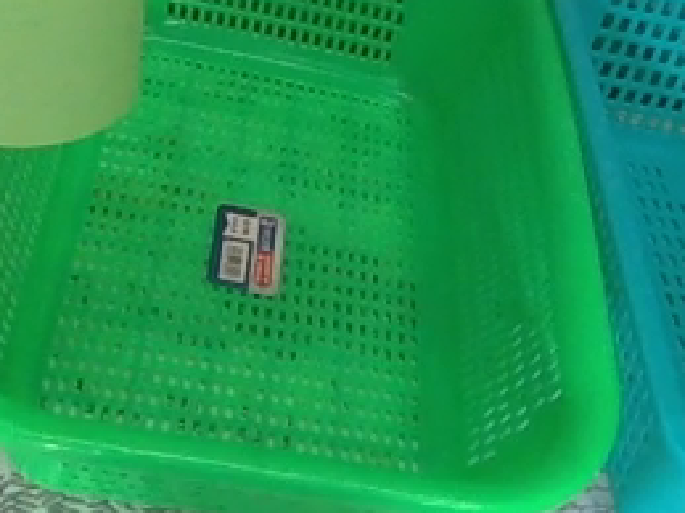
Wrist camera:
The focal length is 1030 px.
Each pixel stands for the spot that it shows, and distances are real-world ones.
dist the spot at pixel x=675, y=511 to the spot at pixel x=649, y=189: 27.0 centimetres
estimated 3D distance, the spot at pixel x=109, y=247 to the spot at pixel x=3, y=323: 8.5 centimetres
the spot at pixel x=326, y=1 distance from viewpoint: 61.2 centimetres
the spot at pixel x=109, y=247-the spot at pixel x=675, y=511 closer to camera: The spot at pixel x=675, y=511
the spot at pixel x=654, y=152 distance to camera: 65.7 centimetres
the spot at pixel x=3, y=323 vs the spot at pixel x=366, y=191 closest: The spot at pixel x=3, y=323
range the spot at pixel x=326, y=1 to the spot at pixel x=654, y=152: 22.3 centimetres
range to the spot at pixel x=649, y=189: 63.6 centimetres
